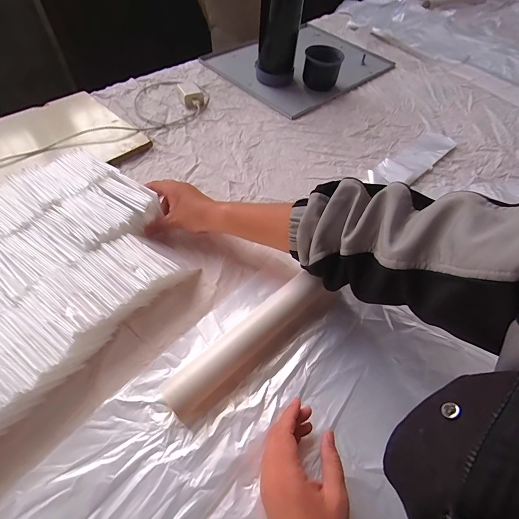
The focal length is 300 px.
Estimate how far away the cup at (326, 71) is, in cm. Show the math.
Edges: (323, 45), (323, 91)
Actual span ≈ 11.4 cm
Apparent span = 91 − 45 = 46 px
Depth = focal length × actual span ÷ apparent span = 300 × 11.4 ÷ 46 = 74.3 cm
